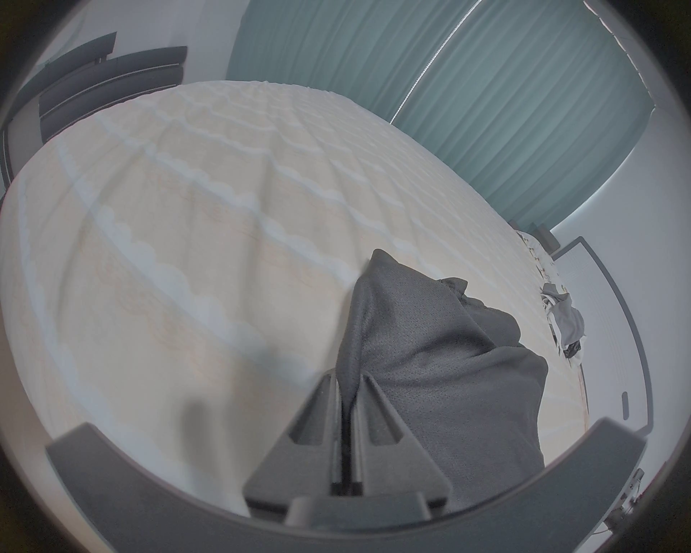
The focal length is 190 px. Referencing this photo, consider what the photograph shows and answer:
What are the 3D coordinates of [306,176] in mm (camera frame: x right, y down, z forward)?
(-41, -107, 183)

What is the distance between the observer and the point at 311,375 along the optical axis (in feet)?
0.304

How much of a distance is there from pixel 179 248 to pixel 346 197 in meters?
0.162

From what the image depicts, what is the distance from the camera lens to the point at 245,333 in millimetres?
88

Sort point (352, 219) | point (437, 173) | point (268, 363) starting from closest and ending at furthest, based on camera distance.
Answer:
point (268, 363)
point (352, 219)
point (437, 173)

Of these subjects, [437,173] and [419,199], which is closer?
[419,199]

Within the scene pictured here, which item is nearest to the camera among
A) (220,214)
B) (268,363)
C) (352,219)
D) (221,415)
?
(221,415)

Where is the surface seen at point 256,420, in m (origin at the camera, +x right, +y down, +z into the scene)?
(-0.040, 0.066, 0.068)

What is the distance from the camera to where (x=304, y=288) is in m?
0.118

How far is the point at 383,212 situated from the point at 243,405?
22.0cm

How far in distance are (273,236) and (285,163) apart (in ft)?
0.360

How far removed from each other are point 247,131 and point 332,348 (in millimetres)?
270

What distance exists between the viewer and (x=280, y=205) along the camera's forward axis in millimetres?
145

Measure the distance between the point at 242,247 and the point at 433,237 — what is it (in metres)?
0.237

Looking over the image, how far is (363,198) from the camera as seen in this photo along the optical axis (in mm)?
211

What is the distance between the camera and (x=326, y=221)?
0.523ft

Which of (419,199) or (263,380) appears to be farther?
(419,199)

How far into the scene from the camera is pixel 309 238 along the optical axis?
14.2 centimetres

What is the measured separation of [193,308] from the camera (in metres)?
0.080

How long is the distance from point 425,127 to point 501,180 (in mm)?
731

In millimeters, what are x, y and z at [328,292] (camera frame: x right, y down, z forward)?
(-11, 11, 125)

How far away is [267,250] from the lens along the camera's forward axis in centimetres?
12.0

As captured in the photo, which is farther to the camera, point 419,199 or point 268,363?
point 419,199
